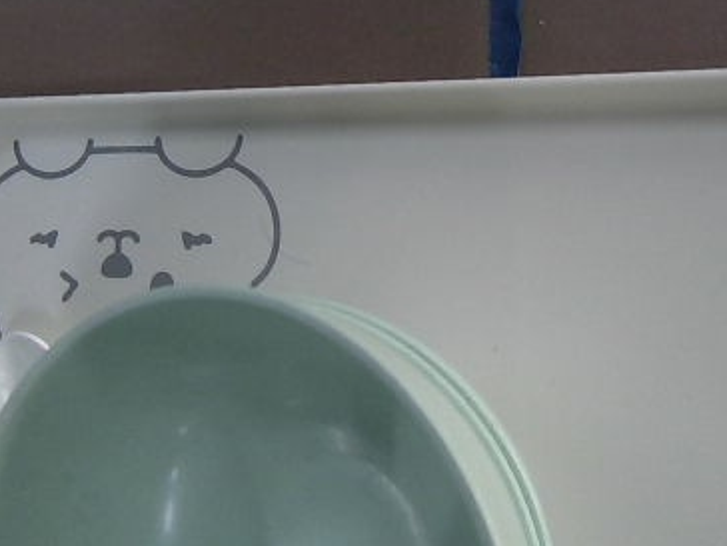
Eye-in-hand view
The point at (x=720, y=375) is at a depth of 24.1 centimetres.
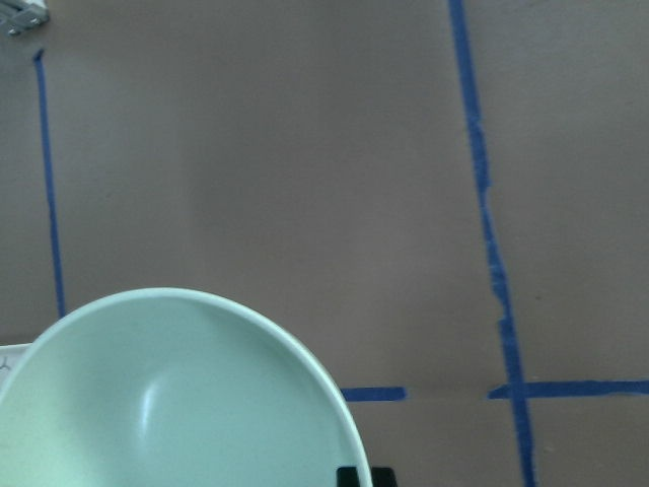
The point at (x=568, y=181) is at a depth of 28.8 centimetres.
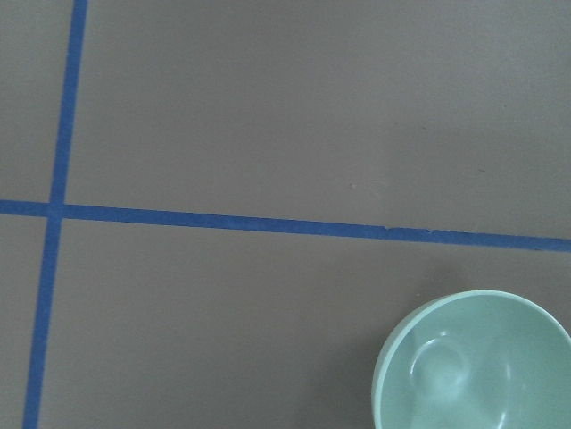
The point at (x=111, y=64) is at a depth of 29.6 centimetres.
